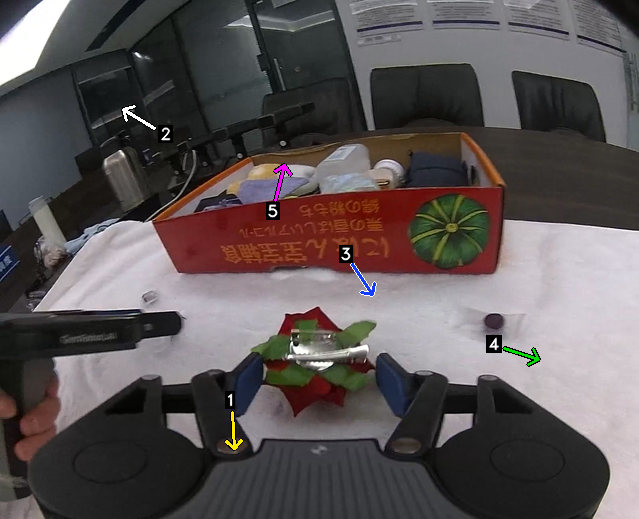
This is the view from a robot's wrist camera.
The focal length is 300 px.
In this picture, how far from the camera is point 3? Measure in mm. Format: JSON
{"estimate_mm": 218}
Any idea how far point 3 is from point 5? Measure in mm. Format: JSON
{"estimate_mm": 267}
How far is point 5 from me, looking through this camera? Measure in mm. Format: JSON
{"estimate_mm": 395}
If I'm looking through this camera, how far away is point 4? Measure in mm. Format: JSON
{"estimate_mm": 137}
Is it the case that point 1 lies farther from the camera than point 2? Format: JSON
{"estimate": false}
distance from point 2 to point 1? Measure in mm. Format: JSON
{"estimate_mm": 4737}
